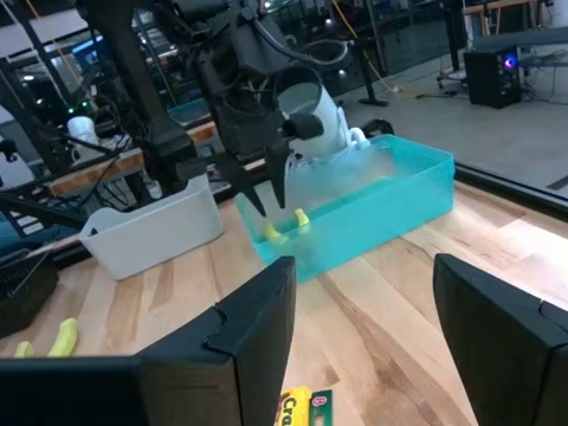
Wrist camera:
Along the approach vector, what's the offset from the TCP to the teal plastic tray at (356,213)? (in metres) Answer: 0.294 metres.
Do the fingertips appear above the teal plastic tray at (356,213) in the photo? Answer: No.
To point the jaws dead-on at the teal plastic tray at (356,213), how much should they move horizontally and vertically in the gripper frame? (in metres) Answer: Right by 0.012 metres, down by 0.094 metres.
